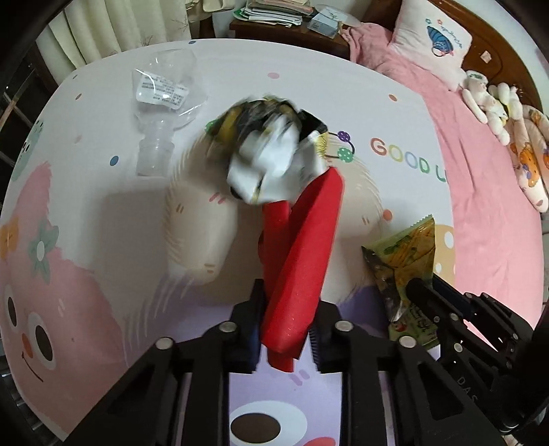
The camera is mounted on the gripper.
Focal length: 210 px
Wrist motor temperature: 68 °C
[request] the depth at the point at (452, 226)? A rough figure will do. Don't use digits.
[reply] seven inches
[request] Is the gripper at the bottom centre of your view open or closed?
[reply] Closed on a red object
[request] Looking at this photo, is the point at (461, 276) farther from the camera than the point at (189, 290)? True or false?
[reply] true
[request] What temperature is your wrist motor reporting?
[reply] My wrist motor is reporting 68 °C.
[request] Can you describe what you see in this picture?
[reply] Black gripper fingers hold a shiny red object over a table with a colourful cartoon print, with a clear bulb-shaped container and crinkled packets nearby, another black gripper on the right, and a bed with pink bedding behind.
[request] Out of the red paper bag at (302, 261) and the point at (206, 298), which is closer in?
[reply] the red paper bag at (302, 261)
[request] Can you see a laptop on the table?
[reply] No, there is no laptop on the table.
